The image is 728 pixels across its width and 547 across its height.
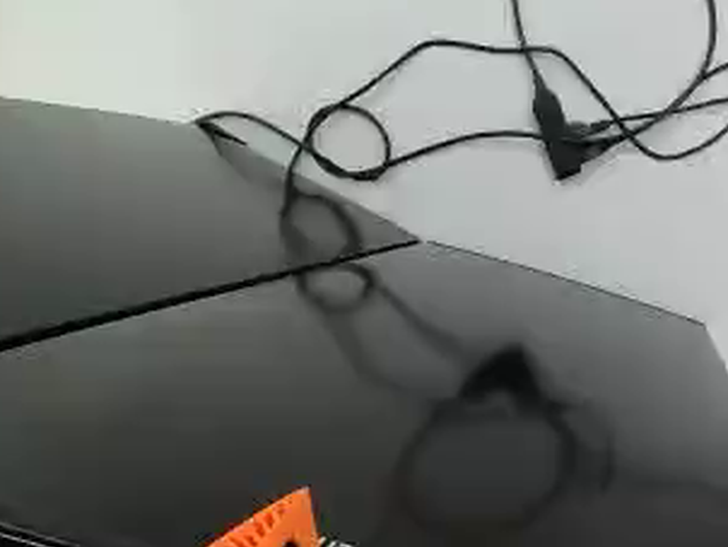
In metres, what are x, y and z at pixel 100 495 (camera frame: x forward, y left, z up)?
(0.249, 0.099, -0.087)

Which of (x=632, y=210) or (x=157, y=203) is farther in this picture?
(x=632, y=210)

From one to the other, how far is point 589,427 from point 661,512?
0.319 feet

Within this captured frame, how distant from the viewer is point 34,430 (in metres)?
0.291

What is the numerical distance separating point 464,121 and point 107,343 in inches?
26.72

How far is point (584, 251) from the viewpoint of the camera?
875 mm

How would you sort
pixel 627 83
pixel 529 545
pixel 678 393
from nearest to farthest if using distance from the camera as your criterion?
pixel 529 545 < pixel 678 393 < pixel 627 83

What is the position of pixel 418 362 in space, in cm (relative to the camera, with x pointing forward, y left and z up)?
(43.2, -3.8, -6.5)

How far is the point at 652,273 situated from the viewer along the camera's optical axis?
0.834 m

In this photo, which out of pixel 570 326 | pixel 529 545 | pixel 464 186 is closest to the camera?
pixel 529 545

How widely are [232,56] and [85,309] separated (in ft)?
2.429

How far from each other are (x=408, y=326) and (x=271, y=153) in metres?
0.627

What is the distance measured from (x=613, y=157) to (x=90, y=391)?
755mm

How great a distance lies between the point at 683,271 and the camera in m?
0.814

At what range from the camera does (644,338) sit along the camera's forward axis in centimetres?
62.1

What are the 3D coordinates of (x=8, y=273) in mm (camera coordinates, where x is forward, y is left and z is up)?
(445, 212, -6)

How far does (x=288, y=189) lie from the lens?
0.929 m

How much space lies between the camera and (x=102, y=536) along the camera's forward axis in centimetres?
22.7

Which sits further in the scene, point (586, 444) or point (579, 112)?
point (579, 112)

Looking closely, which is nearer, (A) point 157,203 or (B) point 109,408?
(B) point 109,408

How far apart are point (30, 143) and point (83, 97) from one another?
1.811 ft

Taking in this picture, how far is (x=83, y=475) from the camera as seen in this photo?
0.261 m

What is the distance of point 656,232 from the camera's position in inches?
32.55
